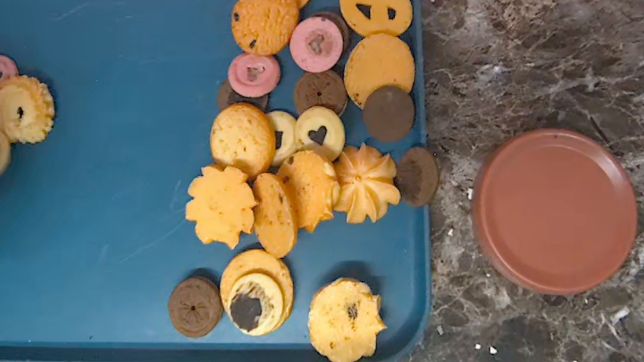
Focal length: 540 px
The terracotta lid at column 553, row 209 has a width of 8 centimeters.
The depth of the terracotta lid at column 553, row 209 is 28 centimeters.
